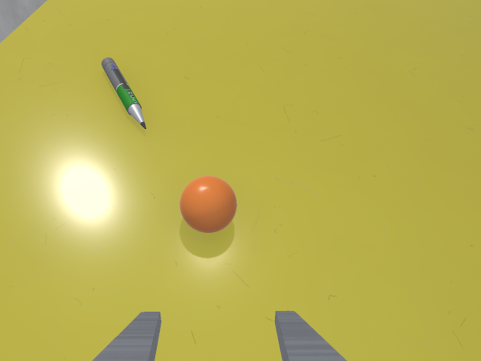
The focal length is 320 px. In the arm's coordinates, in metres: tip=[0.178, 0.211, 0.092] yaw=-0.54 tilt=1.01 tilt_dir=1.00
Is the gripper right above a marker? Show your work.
Marker: at (123, 90)
Going straight down, the gripper lands at: (210, 355)
Offset right in the picture ~ -0.082 m
Offset up in the picture ~ 0.222 m
Picture right, in the arm's axes = (cos(yaw), sin(yaw)) = (cos(-0.54), sin(-0.54)) = (0.858, -0.514)
Picture up, in the arm's axes = (-sin(yaw), cos(yaw)) = (0.514, 0.858)
Move = offset right * picture right + offset up * picture up = -0.082 * (0.858, -0.514) + 0.222 * (0.514, 0.858) = (0.044, 0.233) m
Goal = tip + move = (0.178, 0.211) + (0.044, 0.233) = (0.222, 0.444) m
Distance to move = sqrt(0.044**2 + 0.233**2) = 0.237 m
Lined up (within 0.02 m)? 0.237 >= 0.02, so no
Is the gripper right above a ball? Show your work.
Ball: at (208, 204)
Going straight down, the gripper lands at: (210, 355)
Offset right in the picture ~ -0.003 m
Offset up in the picture ~ 0.082 m
Picture right, in the arm's axes = (cos(yaw), sin(yaw)) = (cos(-0.54), sin(-0.54)) = (0.858, -0.514)
Picture up, in the arm's axes = (-sin(yaw), cos(yaw)) = (0.514, 0.858)
Move = offset right * picture right + offset up * picture up = -0.003 * (0.858, -0.514) + 0.082 * (0.514, 0.858) = (0.040, 0.072) m
Goal = tip + move = (0.178, 0.211) + (0.040, 0.072) = (0.218, 0.283) m
Distance to move = sqrt(0.040**2 + 0.072**2) = 0.082 m
Lined up (within 0.02 m)? 0.082 >= 0.02, so no
